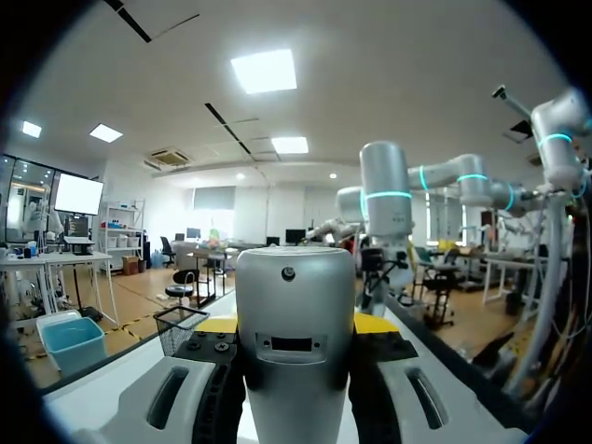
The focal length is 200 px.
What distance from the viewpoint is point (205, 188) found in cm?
513.6

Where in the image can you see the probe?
[296,317]

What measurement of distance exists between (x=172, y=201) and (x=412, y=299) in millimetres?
6067

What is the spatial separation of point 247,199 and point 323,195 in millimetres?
2009

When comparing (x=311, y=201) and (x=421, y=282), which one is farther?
(x=311, y=201)

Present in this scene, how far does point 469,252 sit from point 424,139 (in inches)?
91.24

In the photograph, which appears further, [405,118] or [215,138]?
[215,138]

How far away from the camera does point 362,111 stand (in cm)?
222.3

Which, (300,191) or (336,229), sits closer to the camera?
(336,229)

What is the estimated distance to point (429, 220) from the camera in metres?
4.514

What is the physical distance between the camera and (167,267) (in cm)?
440.4

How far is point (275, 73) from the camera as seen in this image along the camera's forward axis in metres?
1.570

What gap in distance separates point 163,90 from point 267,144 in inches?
82.87

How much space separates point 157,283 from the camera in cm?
293.4

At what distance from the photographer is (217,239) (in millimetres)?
2334

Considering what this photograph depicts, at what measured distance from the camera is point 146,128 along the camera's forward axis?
7.372 ft

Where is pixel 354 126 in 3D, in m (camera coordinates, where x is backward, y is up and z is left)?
(-2.627, 1.443, -0.870)

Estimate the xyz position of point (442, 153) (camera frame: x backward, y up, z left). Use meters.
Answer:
(-2.839, 1.346, -2.771)
